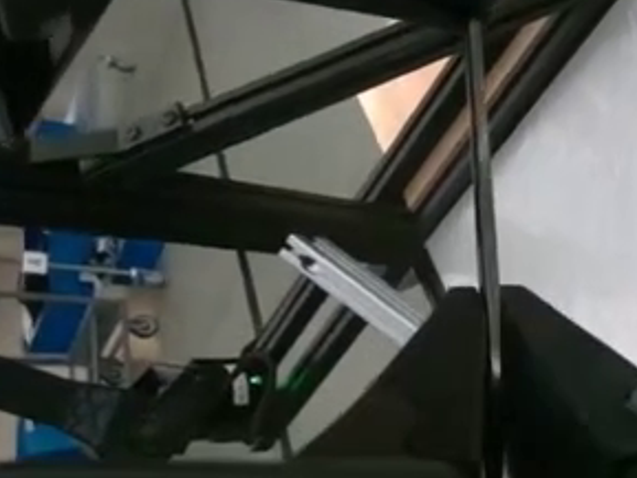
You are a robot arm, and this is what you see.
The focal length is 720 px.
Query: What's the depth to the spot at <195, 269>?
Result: 330cm
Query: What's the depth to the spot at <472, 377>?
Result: 7cm
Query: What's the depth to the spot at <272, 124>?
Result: 38cm
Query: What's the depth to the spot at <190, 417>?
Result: 60cm
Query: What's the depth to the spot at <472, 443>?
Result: 6cm
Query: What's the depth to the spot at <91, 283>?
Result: 354cm
